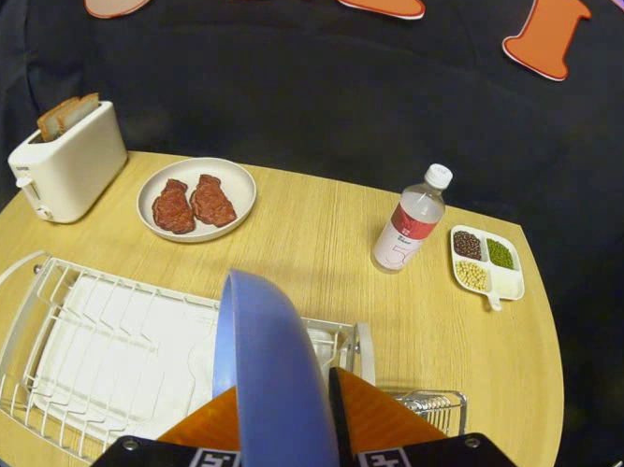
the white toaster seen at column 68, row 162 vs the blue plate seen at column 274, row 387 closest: The blue plate
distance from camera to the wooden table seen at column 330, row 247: 17.8 inches
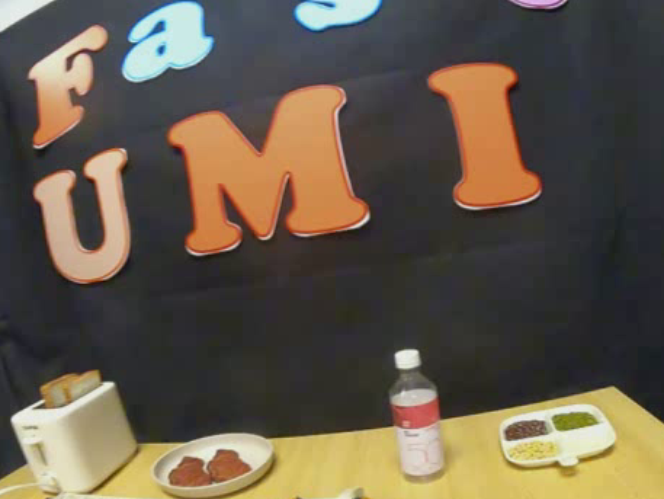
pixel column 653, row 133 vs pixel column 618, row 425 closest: Pixel column 618, row 425
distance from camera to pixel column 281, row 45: 34.2 inches
